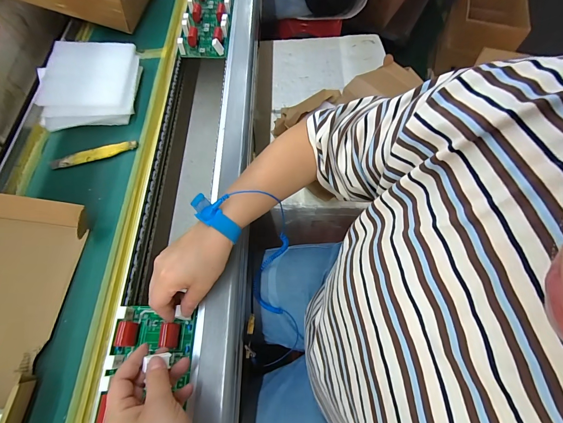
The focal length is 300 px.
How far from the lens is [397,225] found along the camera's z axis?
0.834ft

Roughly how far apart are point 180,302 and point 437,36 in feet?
5.757

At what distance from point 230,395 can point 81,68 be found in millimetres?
534

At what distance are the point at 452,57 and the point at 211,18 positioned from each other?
117.1 centimetres

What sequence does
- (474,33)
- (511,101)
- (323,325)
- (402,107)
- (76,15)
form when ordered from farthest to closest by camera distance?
(474,33) > (76,15) > (323,325) > (402,107) > (511,101)

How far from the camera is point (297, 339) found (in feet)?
1.728

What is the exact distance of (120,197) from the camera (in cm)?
42.6

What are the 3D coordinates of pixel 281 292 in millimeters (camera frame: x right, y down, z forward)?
(0, 146, 533)

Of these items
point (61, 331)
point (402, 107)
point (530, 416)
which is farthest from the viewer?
point (61, 331)

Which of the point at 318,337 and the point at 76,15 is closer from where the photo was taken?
the point at 318,337

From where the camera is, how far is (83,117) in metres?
0.458

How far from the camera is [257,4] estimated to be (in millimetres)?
845

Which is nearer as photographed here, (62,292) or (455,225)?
(455,225)

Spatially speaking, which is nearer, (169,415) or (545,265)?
(545,265)

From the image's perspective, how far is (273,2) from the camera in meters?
0.978

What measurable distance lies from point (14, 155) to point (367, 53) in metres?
0.877

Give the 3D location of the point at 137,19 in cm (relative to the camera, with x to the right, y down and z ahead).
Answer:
(-27.6, -36.7, 56.5)

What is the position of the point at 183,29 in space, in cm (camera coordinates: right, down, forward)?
(-18.7, -34.9, 56.5)

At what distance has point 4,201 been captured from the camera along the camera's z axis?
0.373 meters

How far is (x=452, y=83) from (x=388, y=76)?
57.0cm

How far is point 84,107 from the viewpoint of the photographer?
452 millimetres

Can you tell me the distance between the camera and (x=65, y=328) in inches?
13.97

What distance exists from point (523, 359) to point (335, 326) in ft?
0.504
